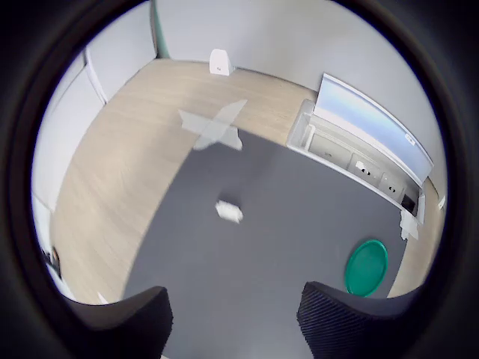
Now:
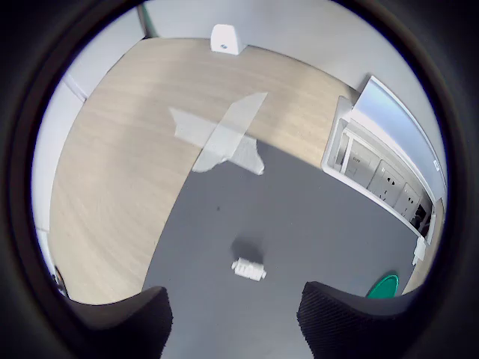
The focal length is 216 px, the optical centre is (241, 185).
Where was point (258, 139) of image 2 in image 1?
[239, 128]
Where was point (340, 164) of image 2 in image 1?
[304, 145]
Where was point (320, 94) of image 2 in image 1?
[288, 99]
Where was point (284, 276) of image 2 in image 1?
[260, 224]
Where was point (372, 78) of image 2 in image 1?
[324, 75]
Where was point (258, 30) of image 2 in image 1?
[242, 53]
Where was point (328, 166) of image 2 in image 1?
[292, 144]
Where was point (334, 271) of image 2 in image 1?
[305, 224]
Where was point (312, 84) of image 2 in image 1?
[282, 92]
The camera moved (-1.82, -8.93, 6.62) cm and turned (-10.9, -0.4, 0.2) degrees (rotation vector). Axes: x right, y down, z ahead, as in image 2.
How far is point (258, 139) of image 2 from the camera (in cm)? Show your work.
Same point in image 1: (239, 128)
Lens distortion: small
Without the rotation = (239, 128) rotated by (10.9, 0.4, -0.2) degrees = (240, 81)
Disparity in y = 81 - 139 = -58 px
Pixels from centre = 81 - 185 = -104 px
Depth = (focal length * move down - pixels from centre * move ahead) / disparity = (216 * (-8.93) - (-104) * 6.62) / (-58) = (-1928.88 - (-688.48)) / (-58) = -1240.4 / (-58) = 21.4 cm
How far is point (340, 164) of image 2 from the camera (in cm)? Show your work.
Same point in image 1: (304, 145)
Lens distortion: too large to triangulate
Estimated depth ~ 20.7 cm
